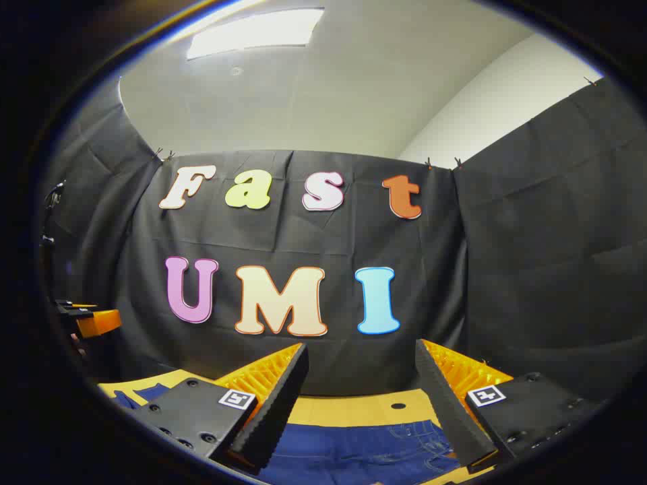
Between point column 502, row 152 and point column 269, row 136, the greater distance from the camera belongs to point column 269, row 136.
Between point column 395, row 291 and point column 263, row 265, the distance is 20.0 inches.
The distance separating point column 502, row 152 and point column 433, row 289 is roughly 30.0 inches.
